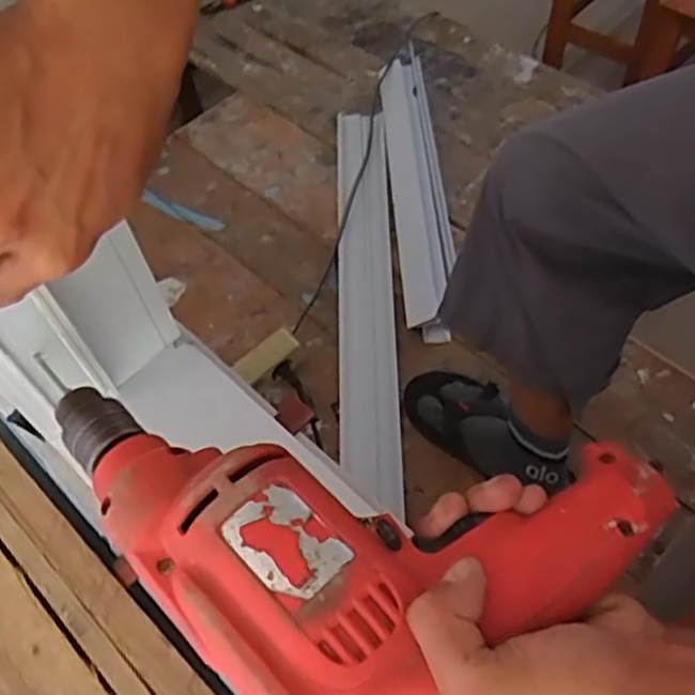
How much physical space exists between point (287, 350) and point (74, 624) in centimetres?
63.0

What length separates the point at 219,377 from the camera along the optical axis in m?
0.459

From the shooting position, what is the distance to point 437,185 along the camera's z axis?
4.036 ft

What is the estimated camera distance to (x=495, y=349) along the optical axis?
774 mm

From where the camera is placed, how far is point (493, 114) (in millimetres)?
1336

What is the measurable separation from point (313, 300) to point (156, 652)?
2.486 feet

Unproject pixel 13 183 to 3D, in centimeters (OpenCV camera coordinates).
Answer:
(-11.7, -5.8, 25.0)

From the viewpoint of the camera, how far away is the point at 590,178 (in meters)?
0.585

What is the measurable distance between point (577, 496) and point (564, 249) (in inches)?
16.01

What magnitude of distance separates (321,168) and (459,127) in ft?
0.871

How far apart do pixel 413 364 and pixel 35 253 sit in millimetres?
795

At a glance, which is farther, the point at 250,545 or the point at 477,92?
the point at 477,92

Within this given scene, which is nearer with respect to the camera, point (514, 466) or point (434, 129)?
point (514, 466)

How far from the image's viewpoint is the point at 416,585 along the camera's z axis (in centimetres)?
26.4

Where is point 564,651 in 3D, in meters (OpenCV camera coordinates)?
(0.074, 0.104, 0.244)

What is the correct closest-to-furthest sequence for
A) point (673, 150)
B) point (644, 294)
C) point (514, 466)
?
point (673, 150) → point (644, 294) → point (514, 466)

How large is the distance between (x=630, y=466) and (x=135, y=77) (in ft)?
0.801

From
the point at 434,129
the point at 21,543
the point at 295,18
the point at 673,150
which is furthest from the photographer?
the point at 295,18

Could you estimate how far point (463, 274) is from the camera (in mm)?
778

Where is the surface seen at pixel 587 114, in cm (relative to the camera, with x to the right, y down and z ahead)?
(20.0, -19.4, 59.5)

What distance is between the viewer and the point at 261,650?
0.256 m

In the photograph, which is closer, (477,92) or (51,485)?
(51,485)

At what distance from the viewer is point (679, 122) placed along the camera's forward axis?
55.4 centimetres
